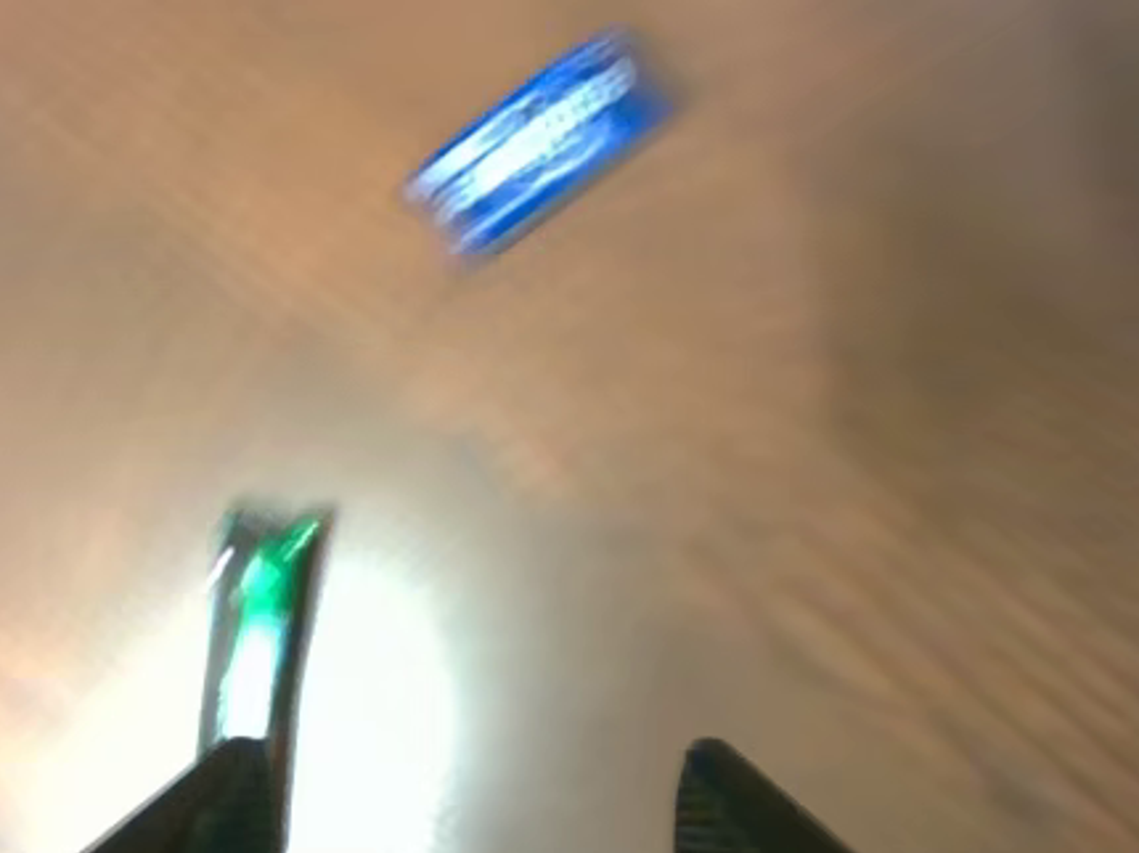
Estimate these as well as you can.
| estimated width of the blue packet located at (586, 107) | 4.2 cm. |
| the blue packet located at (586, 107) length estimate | 9.6 cm. |
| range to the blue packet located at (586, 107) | 30.8 cm. |
